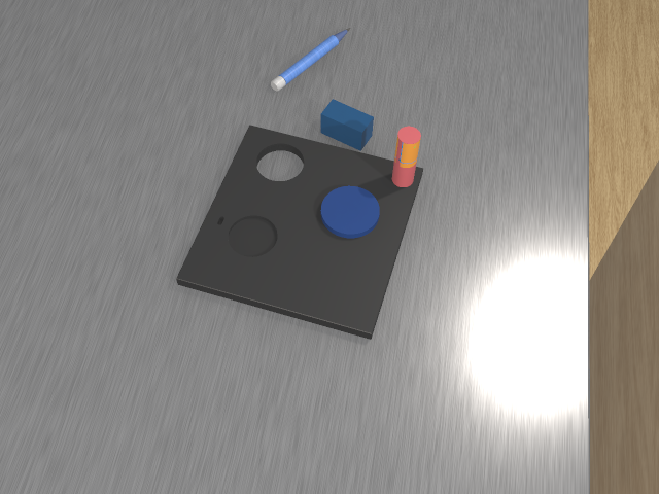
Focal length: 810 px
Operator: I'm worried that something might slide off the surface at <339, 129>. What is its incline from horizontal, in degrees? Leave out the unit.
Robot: 89
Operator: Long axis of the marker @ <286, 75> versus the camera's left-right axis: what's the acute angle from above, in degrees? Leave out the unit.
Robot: 48
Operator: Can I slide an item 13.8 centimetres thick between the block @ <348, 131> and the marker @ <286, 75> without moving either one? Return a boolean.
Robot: false
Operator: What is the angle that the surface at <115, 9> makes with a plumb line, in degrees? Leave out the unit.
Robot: 90
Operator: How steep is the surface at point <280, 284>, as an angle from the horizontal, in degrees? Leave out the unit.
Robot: 0
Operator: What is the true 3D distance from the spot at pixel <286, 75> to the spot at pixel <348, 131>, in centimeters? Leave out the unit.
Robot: 10.5
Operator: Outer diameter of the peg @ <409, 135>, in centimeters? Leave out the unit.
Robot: 2.1
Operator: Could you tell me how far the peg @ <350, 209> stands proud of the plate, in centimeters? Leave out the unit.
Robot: 0.7
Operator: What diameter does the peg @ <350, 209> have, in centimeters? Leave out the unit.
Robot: 5.4
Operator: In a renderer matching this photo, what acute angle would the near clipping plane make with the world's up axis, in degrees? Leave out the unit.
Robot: 58
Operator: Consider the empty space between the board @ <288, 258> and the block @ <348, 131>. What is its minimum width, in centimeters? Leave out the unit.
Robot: 1.0
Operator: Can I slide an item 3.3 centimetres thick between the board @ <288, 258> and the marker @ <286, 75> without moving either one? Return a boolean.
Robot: true
